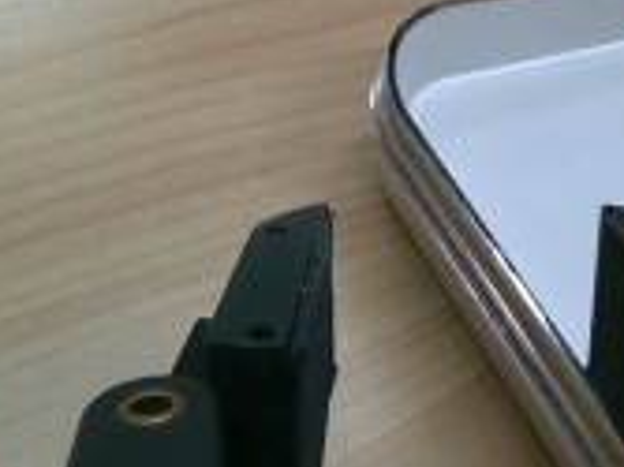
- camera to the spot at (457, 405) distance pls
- ~16.1 centimetres
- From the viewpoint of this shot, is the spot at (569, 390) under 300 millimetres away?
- yep
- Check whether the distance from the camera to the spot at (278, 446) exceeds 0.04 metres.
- yep
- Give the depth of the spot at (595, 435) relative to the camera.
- ~13.6 centimetres
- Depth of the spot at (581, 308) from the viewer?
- ~17.6 centimetres
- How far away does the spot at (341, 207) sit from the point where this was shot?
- ~18.4 centimetres
